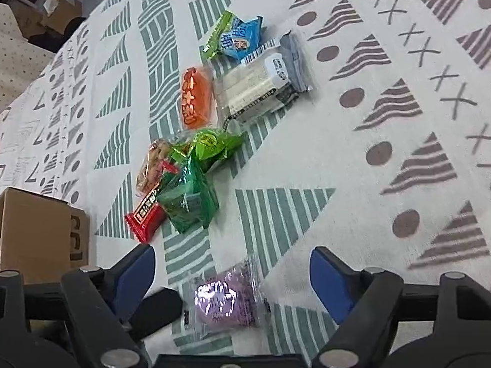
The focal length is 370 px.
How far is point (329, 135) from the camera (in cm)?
24.0
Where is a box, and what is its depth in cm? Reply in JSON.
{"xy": [35, 235], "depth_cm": 32.2}
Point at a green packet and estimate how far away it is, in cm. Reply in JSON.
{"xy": [227, 21], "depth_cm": 32.4}
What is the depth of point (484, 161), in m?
0.167
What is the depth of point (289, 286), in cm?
22.0
